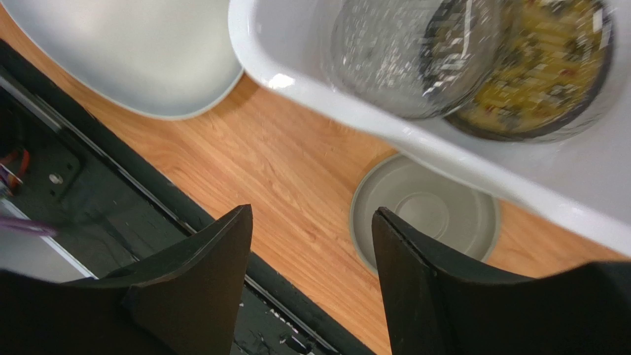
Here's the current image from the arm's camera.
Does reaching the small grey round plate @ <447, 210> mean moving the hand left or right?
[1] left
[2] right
[2]
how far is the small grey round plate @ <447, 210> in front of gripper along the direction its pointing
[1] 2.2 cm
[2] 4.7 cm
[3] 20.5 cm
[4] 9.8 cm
[4]
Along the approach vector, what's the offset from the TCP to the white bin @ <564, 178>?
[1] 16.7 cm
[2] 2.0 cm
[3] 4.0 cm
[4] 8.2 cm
[4]
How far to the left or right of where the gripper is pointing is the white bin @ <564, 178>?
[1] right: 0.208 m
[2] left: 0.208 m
[1]
